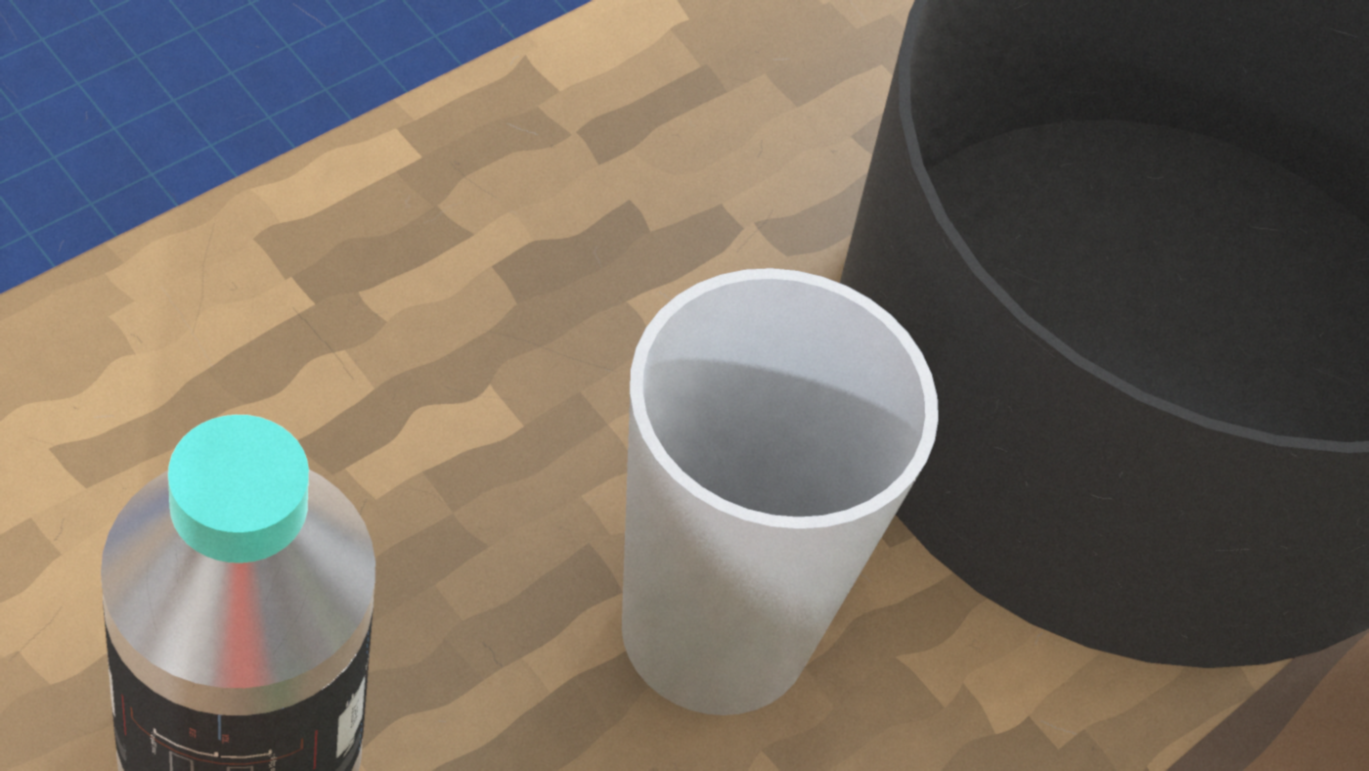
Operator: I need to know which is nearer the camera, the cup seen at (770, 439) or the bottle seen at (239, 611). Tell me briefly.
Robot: the bottle
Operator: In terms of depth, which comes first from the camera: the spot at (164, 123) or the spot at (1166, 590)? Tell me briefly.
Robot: Should be the spot at (1166, 590).
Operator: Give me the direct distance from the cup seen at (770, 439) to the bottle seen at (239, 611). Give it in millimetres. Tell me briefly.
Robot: About 166 millimetres.
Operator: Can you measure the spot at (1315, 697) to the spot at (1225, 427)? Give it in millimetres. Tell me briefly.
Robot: Somewhere around 130 millimetres.
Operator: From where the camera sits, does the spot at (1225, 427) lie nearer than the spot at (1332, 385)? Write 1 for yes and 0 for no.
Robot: 1
